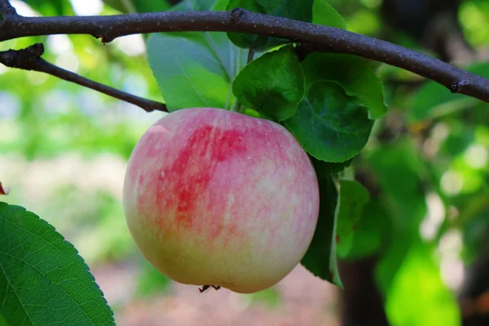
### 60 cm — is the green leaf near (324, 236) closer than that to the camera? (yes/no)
Yes

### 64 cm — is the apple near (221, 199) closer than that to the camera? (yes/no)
Yes

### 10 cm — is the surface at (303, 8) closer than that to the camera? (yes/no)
No

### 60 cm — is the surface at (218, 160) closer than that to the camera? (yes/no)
Yes

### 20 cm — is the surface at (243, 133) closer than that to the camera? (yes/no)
No

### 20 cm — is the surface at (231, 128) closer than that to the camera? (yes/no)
No

